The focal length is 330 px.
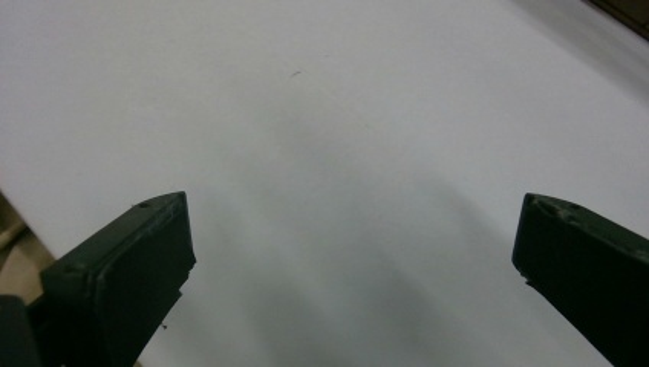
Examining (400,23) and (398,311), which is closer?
(398,311)

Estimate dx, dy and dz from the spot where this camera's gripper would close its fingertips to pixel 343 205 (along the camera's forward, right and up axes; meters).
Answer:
(0.025, -0.001, -0.003)

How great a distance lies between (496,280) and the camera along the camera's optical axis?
133 millimetres

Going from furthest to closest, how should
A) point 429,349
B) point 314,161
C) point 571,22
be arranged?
point 571,22
point 314,161
point 429,349

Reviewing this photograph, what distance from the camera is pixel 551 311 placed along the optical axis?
0.430 ft

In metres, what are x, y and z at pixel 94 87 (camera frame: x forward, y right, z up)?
(0.145, -0.101, 0.042)

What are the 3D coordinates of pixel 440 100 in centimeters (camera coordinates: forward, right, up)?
(16.2, 5.6, 4.0)

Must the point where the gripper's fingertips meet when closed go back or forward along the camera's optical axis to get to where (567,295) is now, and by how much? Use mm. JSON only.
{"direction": "back", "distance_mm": 36}

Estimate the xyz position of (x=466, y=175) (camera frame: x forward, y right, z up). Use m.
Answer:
(0.148, 0.064, 0.004)

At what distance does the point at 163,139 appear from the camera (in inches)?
5.51

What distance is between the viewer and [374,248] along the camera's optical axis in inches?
5.23

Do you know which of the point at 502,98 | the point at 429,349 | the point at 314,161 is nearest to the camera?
the point at 429,349

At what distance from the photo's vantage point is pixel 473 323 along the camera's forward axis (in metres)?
0.127

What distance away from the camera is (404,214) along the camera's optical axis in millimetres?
139

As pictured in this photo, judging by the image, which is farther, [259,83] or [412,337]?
[259,83]

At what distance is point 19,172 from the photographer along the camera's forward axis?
0.425 ft

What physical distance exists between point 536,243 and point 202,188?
11.5 centimetres

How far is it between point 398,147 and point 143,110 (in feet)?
0.372

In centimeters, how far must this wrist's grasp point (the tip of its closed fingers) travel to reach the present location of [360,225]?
2.6

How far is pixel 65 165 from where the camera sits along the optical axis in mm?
132

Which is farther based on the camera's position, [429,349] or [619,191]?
[619,191]

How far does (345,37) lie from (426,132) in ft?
0.212

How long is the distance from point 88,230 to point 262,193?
6.6 cm

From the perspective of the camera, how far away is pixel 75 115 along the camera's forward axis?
5.51 inches

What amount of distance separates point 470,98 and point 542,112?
0.123 ft

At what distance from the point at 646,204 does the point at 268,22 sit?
0.199m

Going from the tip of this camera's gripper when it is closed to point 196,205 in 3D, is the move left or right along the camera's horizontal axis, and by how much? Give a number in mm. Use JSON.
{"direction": "left", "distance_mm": 59}
